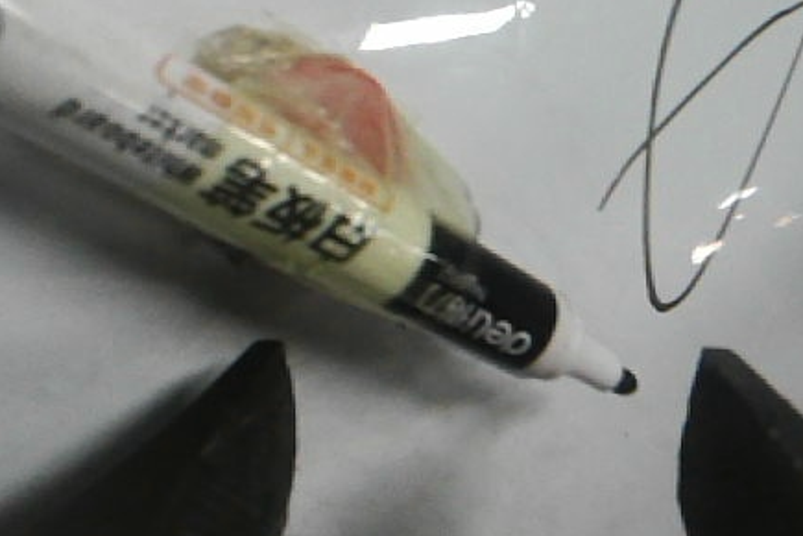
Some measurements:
how much sideways and how much vertical for the gripper to target the marker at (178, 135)
(in centimetres) Format: JSON Positive means left and up.

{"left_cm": 3.4, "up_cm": 3.9}

